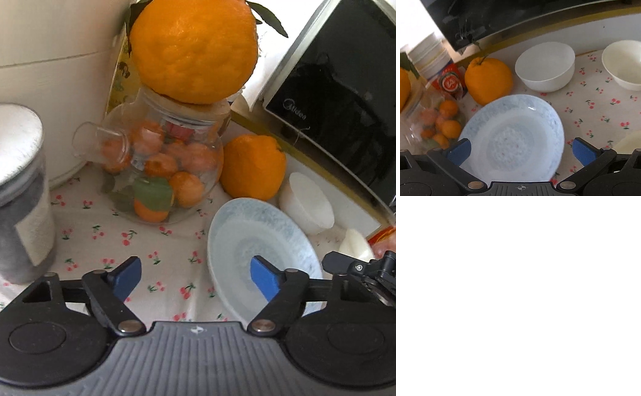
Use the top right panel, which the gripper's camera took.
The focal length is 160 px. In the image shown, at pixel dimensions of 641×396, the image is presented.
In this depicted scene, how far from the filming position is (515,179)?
0.643 feet

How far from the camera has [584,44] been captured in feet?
1.019

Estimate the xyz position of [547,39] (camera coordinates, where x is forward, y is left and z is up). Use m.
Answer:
(0.310, -0.057, 0.123)

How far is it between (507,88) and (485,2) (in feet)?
0.523

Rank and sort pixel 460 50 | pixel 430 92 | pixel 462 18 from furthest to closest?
pixel 460 50
pixel 430 92
pixel 462 18

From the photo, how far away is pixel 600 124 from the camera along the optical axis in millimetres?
205

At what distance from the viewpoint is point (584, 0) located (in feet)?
0.678

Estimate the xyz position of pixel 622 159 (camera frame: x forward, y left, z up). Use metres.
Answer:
(0.073, -0.060, -0.036)

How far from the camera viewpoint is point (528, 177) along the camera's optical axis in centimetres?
19.3

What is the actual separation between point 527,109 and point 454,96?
0.590 feet

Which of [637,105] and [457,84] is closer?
[637,105]

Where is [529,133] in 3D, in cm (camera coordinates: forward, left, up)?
(23.9, -1.4, -5.5)

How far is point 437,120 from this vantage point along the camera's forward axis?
26.4 centimetres

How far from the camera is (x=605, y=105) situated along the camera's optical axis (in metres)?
0.222

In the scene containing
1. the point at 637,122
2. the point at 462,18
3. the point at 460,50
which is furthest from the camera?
the point at 460,50

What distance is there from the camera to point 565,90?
27.3cm

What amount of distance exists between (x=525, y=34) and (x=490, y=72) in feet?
0.374

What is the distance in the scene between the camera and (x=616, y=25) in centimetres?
26.9

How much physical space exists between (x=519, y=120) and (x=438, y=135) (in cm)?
15.7

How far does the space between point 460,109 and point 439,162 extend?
0.255 meters

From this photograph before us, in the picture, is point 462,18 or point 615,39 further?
point 615,39

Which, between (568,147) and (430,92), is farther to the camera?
(430,92)

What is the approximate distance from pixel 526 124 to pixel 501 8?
195mm
